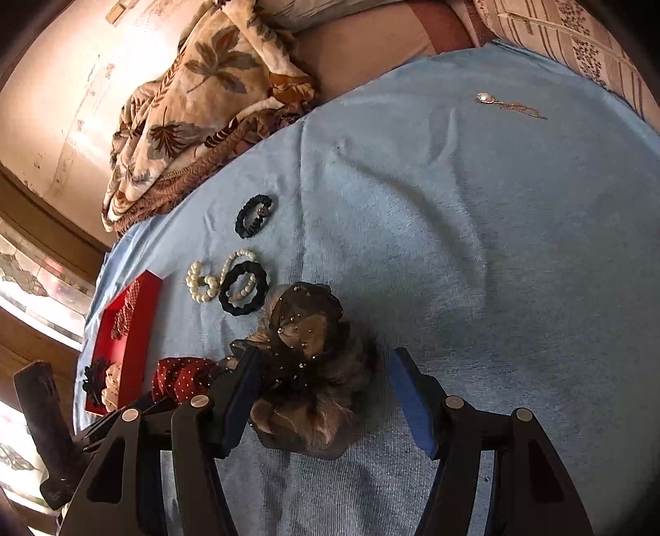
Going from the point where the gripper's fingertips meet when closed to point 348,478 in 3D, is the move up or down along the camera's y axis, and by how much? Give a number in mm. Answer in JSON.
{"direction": "down", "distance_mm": 70}

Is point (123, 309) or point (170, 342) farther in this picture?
point (123, 309)

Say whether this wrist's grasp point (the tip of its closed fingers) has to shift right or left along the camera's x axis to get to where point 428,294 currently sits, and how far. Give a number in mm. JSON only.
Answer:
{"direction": "right", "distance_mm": 59}

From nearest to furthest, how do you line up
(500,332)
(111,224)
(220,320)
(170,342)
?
1. (500,332)
2. (220,320)
3. (170,342)
4. (111,224)

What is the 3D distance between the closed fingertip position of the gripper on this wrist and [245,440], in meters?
0.100

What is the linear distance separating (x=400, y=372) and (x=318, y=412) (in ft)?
0.146

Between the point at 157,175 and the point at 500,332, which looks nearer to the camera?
the point at 500,332

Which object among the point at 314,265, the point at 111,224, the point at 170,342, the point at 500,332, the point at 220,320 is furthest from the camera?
the point at 111,224

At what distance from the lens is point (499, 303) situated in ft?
0.375

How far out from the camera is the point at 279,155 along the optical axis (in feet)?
1.097

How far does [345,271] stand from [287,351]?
81 millimetres

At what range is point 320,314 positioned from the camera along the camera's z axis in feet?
0.401

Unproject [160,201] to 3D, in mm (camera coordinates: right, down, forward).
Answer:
(-422, -214, 522)

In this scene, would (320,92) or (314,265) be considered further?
(320,92)

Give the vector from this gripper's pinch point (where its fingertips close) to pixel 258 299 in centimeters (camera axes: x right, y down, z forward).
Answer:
(-5.9, -2.4, 8.1)

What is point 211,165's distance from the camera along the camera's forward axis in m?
0.457

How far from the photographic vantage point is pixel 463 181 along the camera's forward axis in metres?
0.159

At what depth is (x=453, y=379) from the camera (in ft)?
0.365

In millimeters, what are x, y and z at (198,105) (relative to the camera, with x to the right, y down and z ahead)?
(-234, -332, 337)

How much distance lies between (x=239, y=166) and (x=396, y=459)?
46.5 cm

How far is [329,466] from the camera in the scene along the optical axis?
0.119 m

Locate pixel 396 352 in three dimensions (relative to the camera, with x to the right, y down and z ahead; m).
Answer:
(0.031, 0.030, 0.106)

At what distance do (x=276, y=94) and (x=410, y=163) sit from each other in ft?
1.122

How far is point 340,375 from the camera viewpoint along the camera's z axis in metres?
0.120

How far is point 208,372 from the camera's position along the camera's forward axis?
182mm

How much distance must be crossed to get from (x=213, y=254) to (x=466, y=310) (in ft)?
0.922

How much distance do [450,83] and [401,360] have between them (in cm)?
34.9
